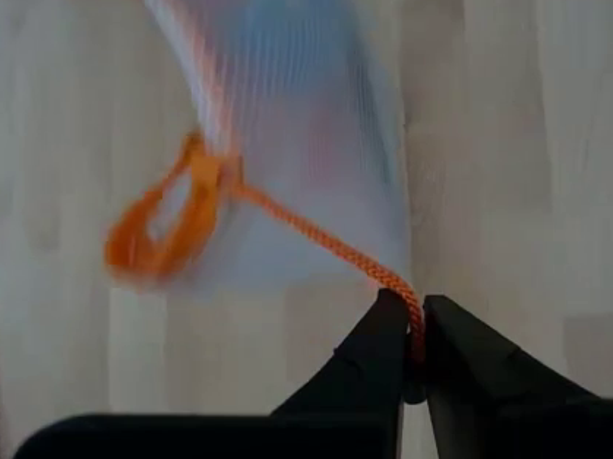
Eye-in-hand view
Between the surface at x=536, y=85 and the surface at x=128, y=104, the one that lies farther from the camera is the surface at x=128, y=104.
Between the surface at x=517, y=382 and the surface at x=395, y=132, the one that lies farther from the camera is the surface at x=395, y=132.
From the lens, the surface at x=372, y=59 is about 310 millimeters away.
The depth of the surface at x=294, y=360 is 309 millimeters.
